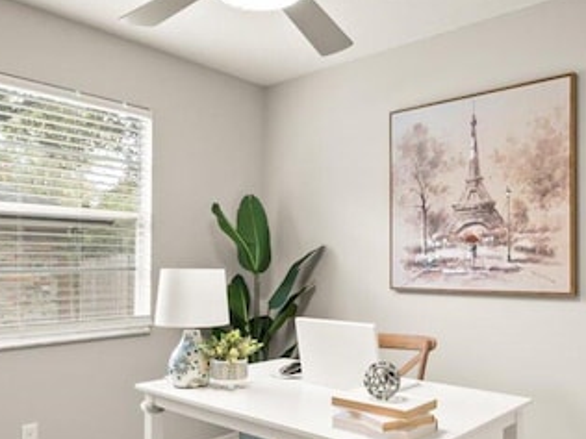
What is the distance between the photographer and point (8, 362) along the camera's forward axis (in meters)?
2.75

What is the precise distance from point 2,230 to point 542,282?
2.62 metres

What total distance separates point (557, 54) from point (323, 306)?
199cm

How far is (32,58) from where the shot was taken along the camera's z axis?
2.94 m

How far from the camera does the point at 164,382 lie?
218 cm

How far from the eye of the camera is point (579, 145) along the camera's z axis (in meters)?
2.39

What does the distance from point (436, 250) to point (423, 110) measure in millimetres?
789

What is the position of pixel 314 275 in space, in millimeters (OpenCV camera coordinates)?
(159, 380, 3598)

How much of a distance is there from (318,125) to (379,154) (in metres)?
0.57

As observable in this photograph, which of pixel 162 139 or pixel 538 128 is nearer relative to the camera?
pixel 538 128

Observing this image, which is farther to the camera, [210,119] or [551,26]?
[210,119]

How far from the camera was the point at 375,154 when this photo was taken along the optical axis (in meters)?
3.26

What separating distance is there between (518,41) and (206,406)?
2236mm

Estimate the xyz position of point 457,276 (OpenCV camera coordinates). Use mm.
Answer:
(886, 310, 2786)

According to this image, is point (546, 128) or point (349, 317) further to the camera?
point (349, 317)

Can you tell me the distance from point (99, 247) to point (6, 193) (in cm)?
54

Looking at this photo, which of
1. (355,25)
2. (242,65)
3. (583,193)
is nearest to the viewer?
(583,193)

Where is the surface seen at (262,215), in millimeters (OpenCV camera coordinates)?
(-183, -14, 3678)

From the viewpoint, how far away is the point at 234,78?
3868 mm

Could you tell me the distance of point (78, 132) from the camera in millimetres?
3110

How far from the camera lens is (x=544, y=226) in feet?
8.06

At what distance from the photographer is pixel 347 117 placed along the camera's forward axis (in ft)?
11.3

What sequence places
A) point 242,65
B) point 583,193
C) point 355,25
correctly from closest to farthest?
point 583,193, point 355,25, point 242,65
